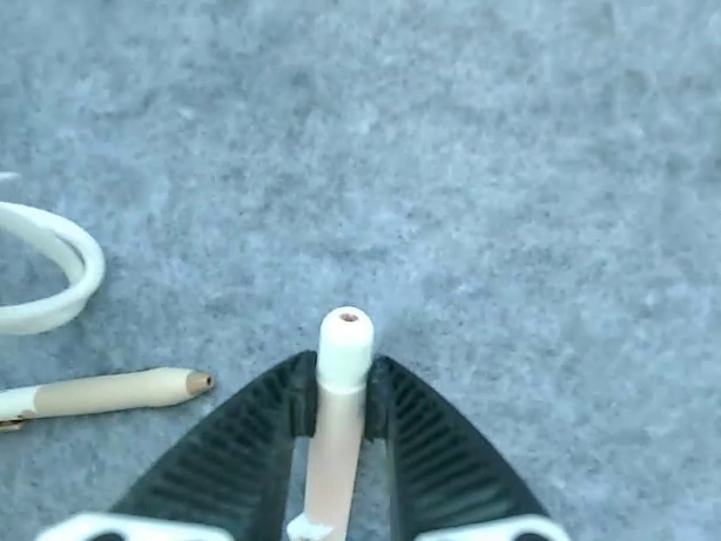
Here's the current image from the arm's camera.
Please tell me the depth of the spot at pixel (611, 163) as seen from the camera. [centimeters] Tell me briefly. The spot at pixel (611, 163) sits 16.8 centimeters from the camera.
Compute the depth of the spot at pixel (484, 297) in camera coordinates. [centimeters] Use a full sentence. The spot at pixel (484, 297) is at a depth of 18.1 centimeters.
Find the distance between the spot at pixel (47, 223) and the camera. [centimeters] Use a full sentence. Along the camera's viewing axis, the spot at pixel (47, 223) is 19.0 centimeters out.
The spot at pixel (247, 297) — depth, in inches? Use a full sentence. From the lens, the spot at pixel (247, 297) is about 7.7 inches away.
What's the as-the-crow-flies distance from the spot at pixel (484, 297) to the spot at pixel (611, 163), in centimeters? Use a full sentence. The spot at pixel (484, 297) and the spot at pixel (611, 163) sit about 5.8 centimeters from each other.
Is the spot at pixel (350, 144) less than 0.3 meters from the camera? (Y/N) Y
